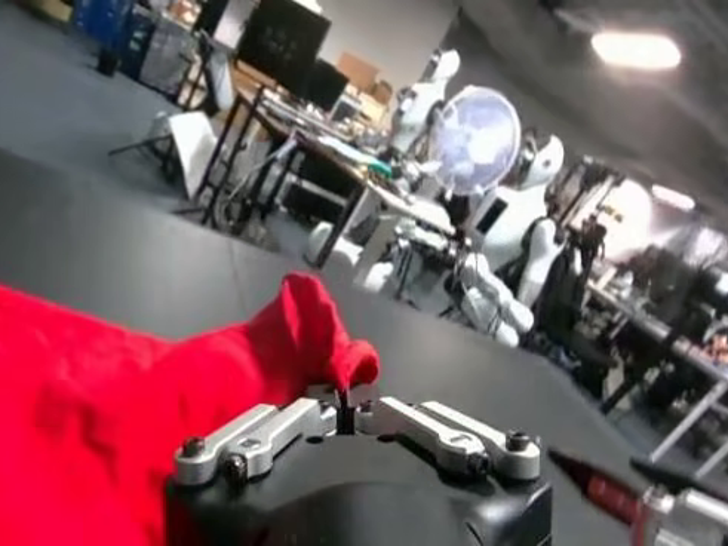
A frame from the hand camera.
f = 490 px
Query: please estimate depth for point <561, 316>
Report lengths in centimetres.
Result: 291.1 cm
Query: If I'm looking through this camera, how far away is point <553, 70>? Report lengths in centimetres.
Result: 630.9 cm
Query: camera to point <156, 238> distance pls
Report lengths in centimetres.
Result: 48.2 cm
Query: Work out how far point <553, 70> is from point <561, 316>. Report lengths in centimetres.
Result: 456.4 cm
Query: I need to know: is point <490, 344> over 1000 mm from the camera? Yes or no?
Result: No
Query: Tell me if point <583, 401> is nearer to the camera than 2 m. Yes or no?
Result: Yes
